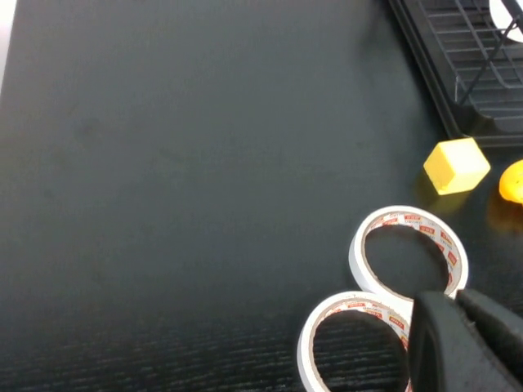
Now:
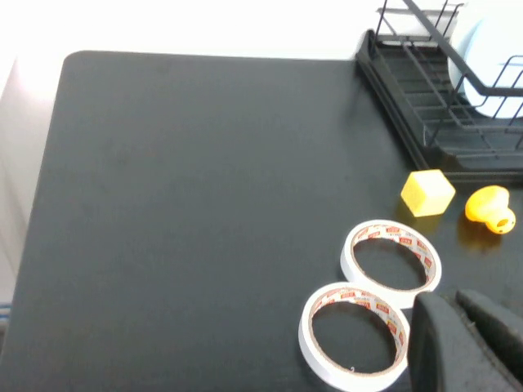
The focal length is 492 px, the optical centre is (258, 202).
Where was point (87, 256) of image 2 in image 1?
[51, 260]
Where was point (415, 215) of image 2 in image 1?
[440, 193]
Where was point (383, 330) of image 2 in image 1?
[396, 346]
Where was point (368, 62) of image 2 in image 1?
out of view
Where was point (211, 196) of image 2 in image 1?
[198, 175]
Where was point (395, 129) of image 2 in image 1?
[421, 75]
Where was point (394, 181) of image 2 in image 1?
[417, 145]
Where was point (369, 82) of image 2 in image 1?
[392, 9]
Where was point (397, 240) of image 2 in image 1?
[417, 228]
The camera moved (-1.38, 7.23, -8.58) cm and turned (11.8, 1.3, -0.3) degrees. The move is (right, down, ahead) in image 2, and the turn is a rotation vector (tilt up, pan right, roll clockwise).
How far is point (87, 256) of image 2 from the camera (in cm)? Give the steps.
Same point in image 1: (51, 260)
Lens distortion: small
Without the rotation = (51, 260) rotated by (-11.8, -1.3, 0.3) degrees = (27, 367)
Disparity in y = 367 − 256 = 111 px
Pixels from centre = 367 − 202 = 165 px
Depth = (focal length × move down − pixels from centre × move ahead) ÷ disparity = (492 × 7.23 − 165 × (-8.58)) ÷ 111 = (3557.16 − (-1415.7)) ÷ 111 = 4972.86 ÷ 111 = 44.8 cm
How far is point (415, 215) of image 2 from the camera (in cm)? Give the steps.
Same point in image 1: (440, 193)
Lens distortion: small
Without the rotation = (440, 193) rotated by (-11.8, -1.3, 0.3) degrees = (430, 296)
Disparity in y = 296 − 215 = 81 px
Pixels from centre = 296 − 202 = 94 px
Depth = (focal length × move down − pixels from centre × move ahead) ÷ disparity = (492 × 7.23 − 94 × (-8.58)) ÷ 81 = (3557.16 − (-806.52)) ÷ 81 = 4363.68 ÷ 81 = 53.9 cm
